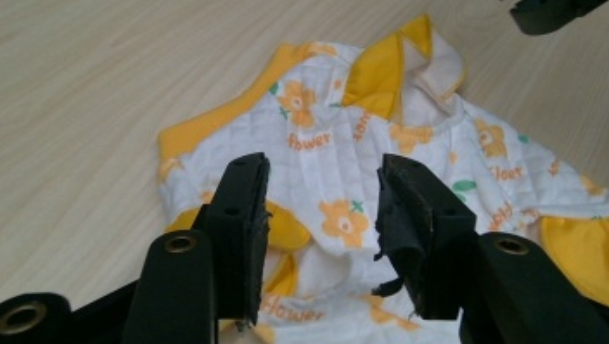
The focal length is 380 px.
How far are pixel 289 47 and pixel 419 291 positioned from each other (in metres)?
0.20

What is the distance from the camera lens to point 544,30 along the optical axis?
15.7cm

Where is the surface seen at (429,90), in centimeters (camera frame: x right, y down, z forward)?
(7.9, -5.1, 23.8)

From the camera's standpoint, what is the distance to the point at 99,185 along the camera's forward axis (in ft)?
0.66

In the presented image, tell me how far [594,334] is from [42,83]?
28.2 cm

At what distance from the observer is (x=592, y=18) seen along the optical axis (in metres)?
0.33

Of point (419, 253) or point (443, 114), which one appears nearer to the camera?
point (419, 253)

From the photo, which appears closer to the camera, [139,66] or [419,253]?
[419,253]

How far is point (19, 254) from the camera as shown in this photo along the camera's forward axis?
17.9cm

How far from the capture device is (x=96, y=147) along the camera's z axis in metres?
0.21

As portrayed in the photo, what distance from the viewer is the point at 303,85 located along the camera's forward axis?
219mm

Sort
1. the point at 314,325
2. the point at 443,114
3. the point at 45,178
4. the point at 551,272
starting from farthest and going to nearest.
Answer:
the point at 443,114 > the point at 45,178 > the point at 314,325 > the point at 551,272

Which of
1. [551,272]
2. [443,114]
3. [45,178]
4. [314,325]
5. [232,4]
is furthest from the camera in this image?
[232,4]

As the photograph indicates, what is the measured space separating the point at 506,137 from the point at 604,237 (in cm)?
7.6

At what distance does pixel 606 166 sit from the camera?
0.815 feet

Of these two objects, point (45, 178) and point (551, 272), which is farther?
point (45, 178)

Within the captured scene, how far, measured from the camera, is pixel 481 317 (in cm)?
7.1

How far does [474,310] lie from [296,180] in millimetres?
133

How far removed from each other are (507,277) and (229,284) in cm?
5.0

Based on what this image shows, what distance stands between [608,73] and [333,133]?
0.786 ft

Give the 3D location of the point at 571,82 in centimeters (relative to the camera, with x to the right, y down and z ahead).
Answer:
(20.0, -6.8, 28.4)

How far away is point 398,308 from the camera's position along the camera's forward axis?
0.18 meters

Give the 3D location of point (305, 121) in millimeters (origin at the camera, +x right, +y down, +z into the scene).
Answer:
(0, -29, 215)
